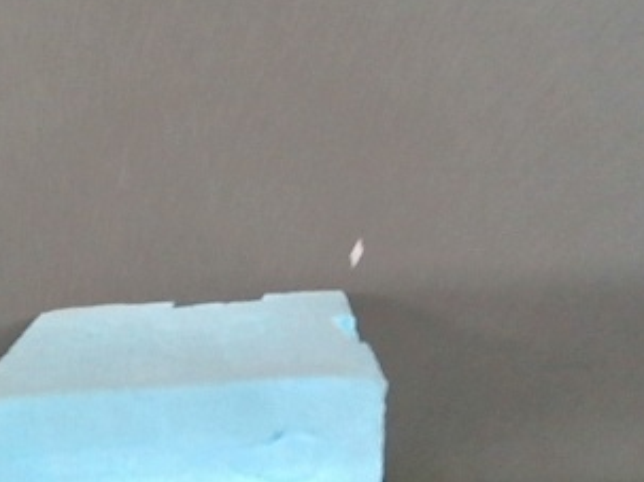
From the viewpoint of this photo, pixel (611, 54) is 18.7 centimetres away.
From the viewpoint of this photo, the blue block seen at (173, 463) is 10.6 centimetres away.
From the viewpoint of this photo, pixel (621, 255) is 19.4 centimetres away.
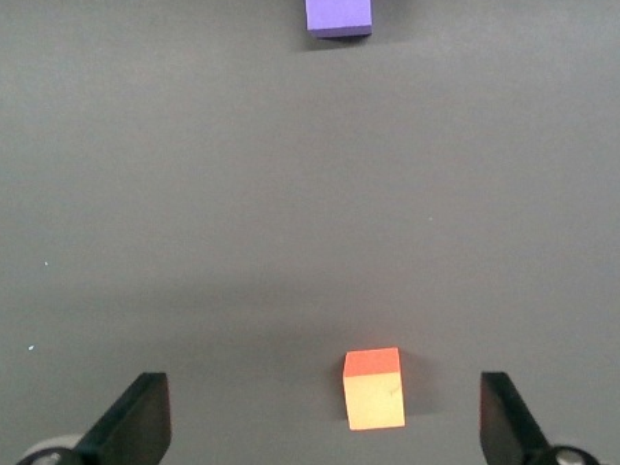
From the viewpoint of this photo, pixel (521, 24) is 52.5 centimetres away.
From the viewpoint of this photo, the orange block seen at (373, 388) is 57.6 centimetres away.
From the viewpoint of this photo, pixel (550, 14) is 51.9 centimetres away.
